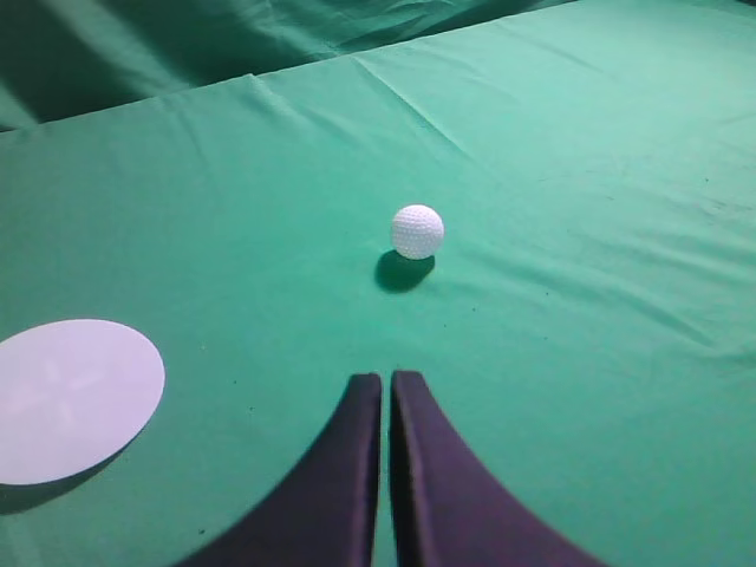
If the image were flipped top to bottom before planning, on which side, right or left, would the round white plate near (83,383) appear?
Left.

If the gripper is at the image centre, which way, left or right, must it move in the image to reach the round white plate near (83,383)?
Left.

